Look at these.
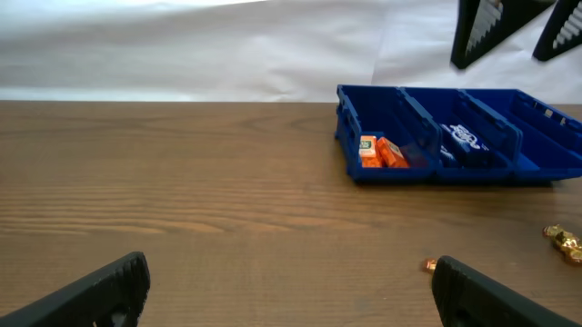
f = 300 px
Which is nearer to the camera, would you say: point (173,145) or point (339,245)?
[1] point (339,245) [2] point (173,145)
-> [1] point (339,245)
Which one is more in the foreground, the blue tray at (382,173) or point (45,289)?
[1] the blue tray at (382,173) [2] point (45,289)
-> [2] point (45,289)
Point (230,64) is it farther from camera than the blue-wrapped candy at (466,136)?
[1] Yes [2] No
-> [1] Yes
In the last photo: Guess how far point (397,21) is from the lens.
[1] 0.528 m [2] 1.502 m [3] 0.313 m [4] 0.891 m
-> [1] 0.528 m
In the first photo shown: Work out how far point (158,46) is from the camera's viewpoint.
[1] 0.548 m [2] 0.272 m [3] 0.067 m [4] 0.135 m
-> [1] 0.548 m
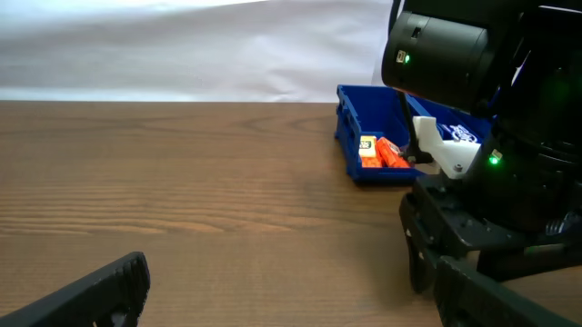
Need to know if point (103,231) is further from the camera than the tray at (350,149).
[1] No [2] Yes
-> [1] No
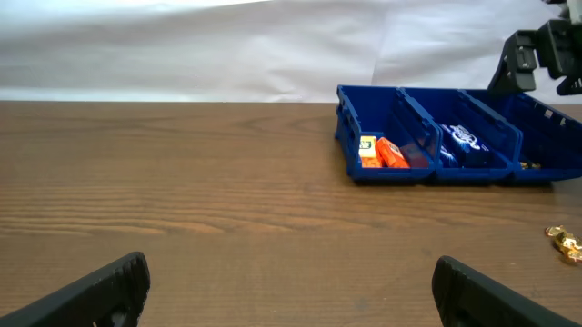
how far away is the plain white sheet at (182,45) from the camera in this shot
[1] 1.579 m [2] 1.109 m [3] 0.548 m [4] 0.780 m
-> [3] 0.548 m
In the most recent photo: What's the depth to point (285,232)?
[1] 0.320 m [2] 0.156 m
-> [1] 0.320 m
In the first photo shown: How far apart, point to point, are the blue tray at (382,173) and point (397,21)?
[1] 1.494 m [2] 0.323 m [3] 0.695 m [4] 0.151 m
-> [2] 0.323 m
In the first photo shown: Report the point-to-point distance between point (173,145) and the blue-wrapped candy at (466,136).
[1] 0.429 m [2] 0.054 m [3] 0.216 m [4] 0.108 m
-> [1] 0.429 m
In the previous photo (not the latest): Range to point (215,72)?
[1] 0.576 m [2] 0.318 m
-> [1] 0.576 m
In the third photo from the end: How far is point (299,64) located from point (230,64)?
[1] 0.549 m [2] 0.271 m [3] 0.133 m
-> [3] 0.133 m
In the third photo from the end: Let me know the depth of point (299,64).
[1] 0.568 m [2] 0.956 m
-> [1] 0.568 m
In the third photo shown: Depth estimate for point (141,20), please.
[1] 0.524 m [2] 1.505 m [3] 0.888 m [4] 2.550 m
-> [1] 0.524 m
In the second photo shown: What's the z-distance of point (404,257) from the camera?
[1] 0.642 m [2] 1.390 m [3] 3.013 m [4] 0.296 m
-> [4] 0.296 m
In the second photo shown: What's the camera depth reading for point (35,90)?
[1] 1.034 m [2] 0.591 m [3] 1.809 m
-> [2] 0.591 m
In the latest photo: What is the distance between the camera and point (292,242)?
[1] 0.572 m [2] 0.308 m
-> [2] 0.308 m
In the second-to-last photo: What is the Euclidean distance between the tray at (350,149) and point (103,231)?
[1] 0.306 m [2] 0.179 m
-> [1] 0.306 m
